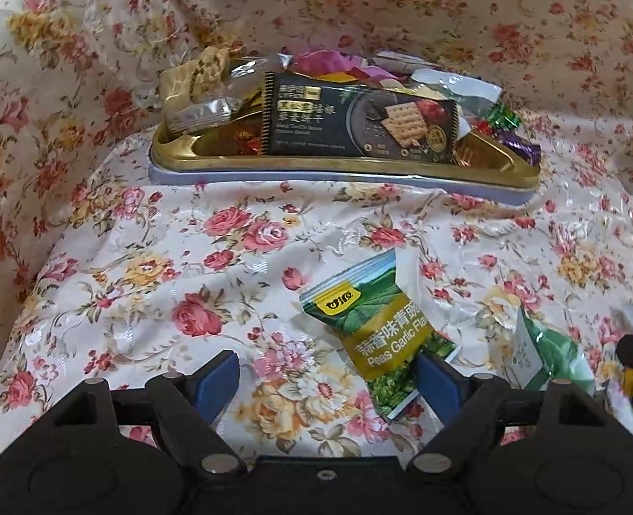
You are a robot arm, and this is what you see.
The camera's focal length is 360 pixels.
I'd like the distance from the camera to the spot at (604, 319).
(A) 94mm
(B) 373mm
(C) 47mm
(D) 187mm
D
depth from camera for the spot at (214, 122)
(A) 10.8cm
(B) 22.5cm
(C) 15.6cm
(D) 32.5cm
B
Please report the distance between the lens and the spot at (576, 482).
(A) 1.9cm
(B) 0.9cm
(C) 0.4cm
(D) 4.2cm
D
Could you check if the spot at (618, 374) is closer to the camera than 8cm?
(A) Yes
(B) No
B
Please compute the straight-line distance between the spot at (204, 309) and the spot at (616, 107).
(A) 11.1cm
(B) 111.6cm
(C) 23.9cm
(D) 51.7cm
D
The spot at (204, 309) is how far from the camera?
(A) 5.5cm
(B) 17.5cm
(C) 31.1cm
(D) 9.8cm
B
